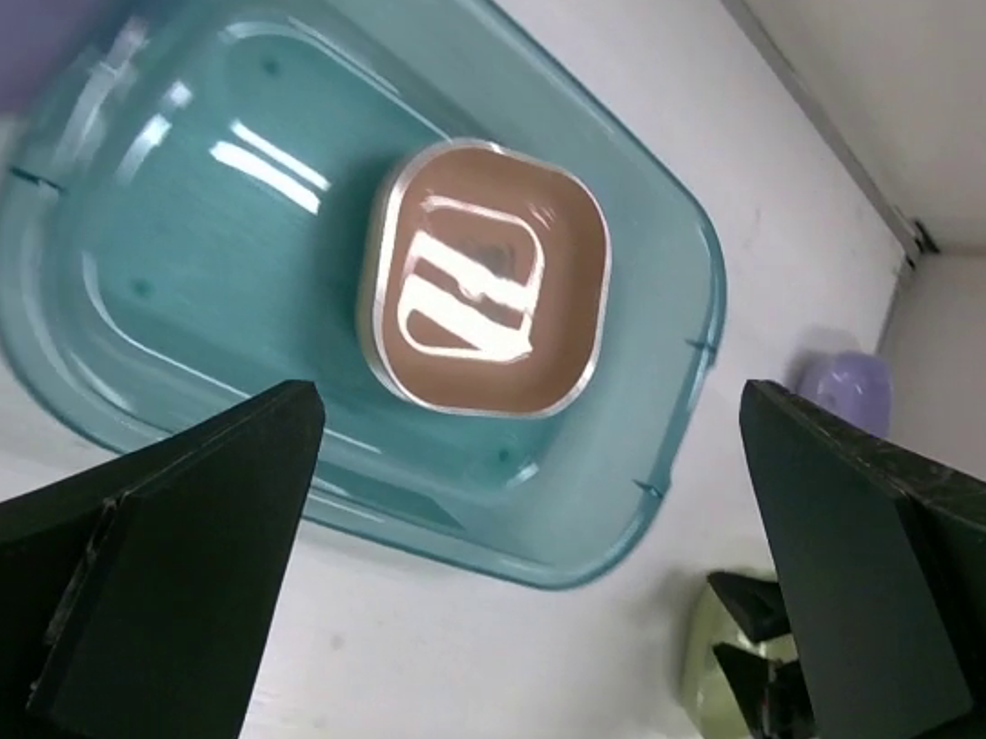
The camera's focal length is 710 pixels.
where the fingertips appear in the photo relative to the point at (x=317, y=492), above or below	above
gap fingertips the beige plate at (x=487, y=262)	26.4 centimeters
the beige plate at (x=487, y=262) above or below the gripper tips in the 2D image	above
